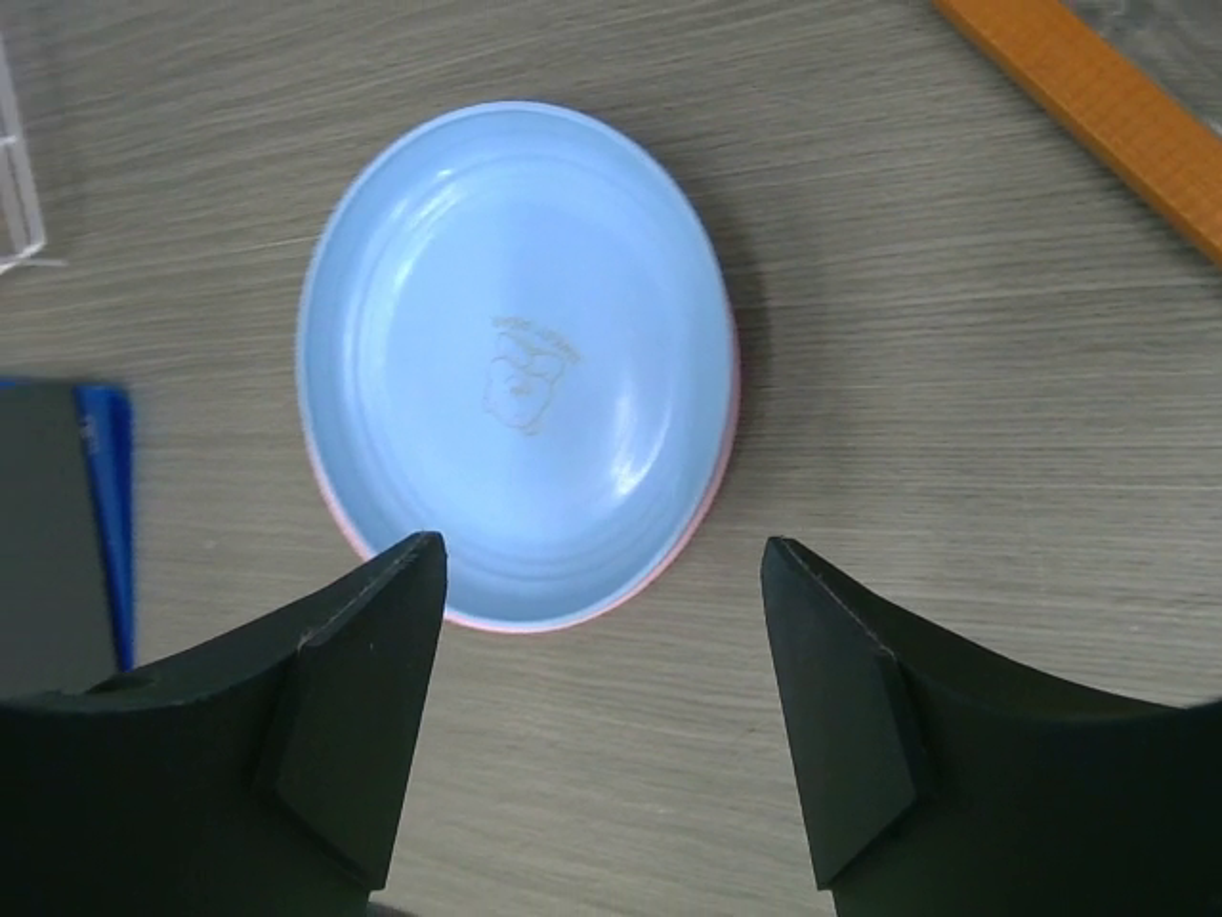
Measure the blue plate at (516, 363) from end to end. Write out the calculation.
True size ≈ 19.6 cm
Opposite edges: (517, 102), (517, 631)
Apparent size = 631 − 102 = 529 px
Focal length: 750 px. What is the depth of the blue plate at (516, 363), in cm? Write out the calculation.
Distance = focal length × true size ÷ apparent size = 750 × 19.6 ÷ 529 = 27.8 cm
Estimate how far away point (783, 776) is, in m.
0.29
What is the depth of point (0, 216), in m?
0.45
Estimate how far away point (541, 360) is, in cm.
30.0
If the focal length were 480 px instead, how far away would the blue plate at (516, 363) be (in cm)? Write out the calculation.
Distance = focal length × true size ÷ apparent size = 480 × 19.6 ÷ 529 = 17.8 cm
